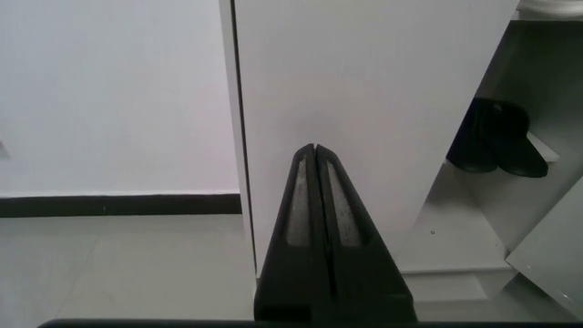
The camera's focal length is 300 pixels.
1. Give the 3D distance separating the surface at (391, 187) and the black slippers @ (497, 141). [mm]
195 mm
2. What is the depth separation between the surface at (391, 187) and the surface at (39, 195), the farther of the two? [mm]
314 mm
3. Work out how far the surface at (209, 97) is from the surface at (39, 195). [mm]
470 mm
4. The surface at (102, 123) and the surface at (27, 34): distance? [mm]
163 mm
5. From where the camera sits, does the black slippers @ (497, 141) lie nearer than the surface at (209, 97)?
yes
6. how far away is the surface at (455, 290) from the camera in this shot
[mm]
576 mm
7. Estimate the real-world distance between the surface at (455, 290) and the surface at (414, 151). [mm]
418 mm
